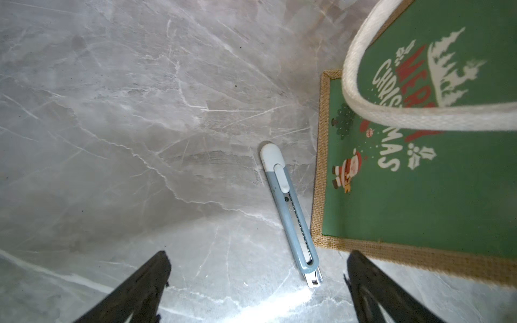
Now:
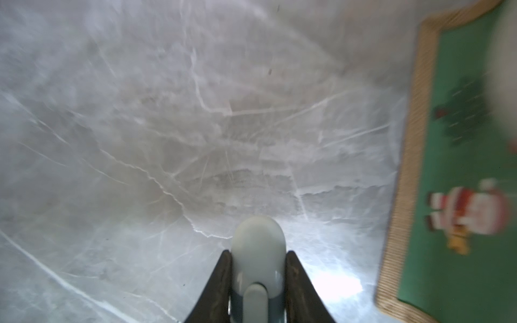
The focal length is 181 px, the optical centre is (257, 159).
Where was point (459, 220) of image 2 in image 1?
[347, 176]
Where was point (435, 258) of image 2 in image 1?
[338, 202]
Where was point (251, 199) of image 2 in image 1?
[223, 172]
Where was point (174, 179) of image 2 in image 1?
[158, 157]
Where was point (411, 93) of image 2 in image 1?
[319, 110]
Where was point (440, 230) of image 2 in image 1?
[340, 186]
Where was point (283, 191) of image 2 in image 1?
[247, 167]
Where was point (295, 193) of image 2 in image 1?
[255, 168]
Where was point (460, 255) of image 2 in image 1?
[349, 193]
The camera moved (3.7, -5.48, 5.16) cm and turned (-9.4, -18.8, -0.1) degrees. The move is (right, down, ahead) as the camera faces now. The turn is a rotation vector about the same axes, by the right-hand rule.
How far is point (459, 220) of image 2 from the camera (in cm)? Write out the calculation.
Same point in image 1: (347, 176)
Lens distortion: small
Without the rotation = (347, 176) rotated by (9.4, 18.8, 0.1) degrees = (439, 147)
Parallax in y = 147 - 220 = -73 px
Pixels from centre = 147 - 159 = -12 px
Depth = (focal length * move down - pixels from centre * move ahead) / parallax = (181 * (-5.48) - (-12) * 5.16) / (-73) = (-991.88 - (-61.92)) / (-73) = -929.96 / (-73) = 12.7 cm
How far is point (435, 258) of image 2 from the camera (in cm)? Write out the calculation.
Same point in image 1: (338, 202)
Lens distortion: small, but non-square pixels can throw off triangulation
Depth by eye ≈ 13.8 cm
